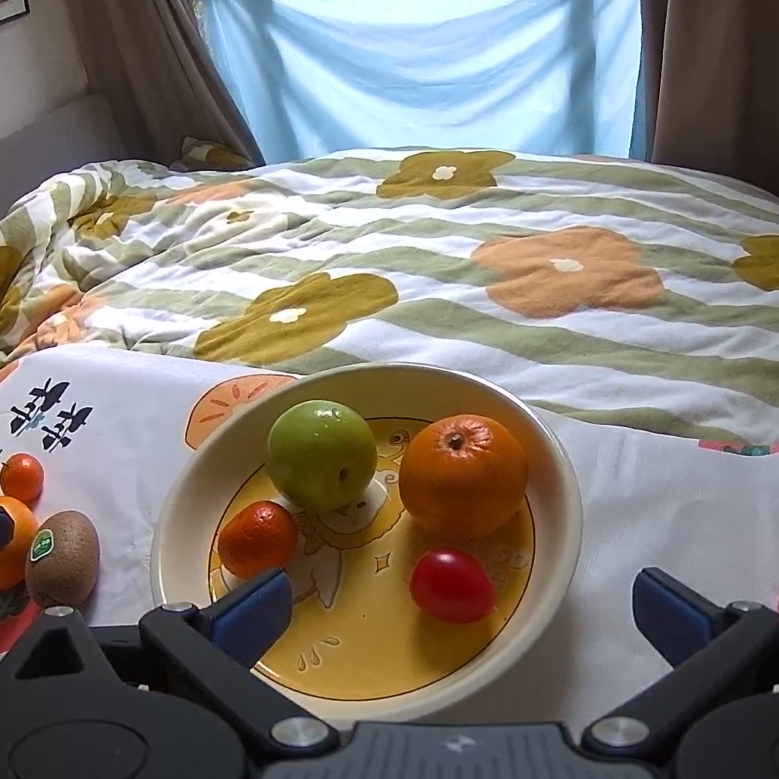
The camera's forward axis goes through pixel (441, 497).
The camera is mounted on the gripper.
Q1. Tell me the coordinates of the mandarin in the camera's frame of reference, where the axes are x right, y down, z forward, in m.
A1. (-0.088, 0.041, 0.225)

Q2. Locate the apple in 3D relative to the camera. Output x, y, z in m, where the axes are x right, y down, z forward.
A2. (-0.063, 0.005, 0.246)

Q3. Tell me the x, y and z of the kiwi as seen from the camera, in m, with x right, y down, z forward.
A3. (-0.210, 0.059, 0.230)

